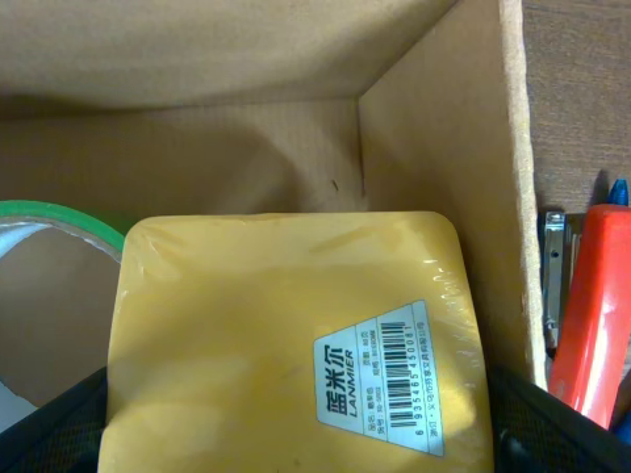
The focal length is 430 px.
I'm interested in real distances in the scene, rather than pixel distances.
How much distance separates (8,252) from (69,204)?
0.03 meters

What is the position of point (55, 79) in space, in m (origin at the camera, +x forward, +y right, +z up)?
(0.125, -0.077, 0.047)

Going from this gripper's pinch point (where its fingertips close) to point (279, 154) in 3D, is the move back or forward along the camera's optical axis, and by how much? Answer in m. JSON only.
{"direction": "forward", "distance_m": 0.082}

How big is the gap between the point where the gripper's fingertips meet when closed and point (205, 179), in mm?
105

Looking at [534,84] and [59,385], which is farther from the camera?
[534,84]

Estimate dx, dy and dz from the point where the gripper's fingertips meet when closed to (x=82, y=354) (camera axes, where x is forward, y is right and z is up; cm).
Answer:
(6.9, -8.9, -1.2)

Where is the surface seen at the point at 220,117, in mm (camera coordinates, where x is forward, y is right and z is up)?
(172, -39, 48)

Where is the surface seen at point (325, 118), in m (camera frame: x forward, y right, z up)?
(0.180, 0.004, 0.050)

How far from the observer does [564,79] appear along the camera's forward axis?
0.662 feet

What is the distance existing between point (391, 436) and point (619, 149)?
0.662 ft

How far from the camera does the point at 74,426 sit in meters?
0.07

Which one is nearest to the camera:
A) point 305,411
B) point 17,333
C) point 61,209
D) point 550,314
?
point 305,411

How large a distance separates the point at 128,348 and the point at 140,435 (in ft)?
0.05

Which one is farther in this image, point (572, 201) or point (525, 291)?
point (572, 201)

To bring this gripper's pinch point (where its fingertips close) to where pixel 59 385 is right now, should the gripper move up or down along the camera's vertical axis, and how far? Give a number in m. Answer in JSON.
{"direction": "down", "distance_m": 0.024}

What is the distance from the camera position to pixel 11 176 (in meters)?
0.16

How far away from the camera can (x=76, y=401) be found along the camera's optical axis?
0.07m

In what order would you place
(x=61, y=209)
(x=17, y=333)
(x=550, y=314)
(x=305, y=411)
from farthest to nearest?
(x=550, y=314) → (x=17, y=333) → (x=61, y=209) → (x=305, y=411)

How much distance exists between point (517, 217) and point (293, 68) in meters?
0.09

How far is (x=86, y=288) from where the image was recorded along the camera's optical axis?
16.4 centimetres

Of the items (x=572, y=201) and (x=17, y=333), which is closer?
(x=17, y=333)

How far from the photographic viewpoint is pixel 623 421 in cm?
20.9

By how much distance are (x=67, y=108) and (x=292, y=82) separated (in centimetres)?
8.2

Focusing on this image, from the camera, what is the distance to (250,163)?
6.90 inches

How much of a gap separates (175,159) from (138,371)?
10.8cm

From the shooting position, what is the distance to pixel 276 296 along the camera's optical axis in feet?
0.27

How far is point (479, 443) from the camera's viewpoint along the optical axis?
8.2 cm
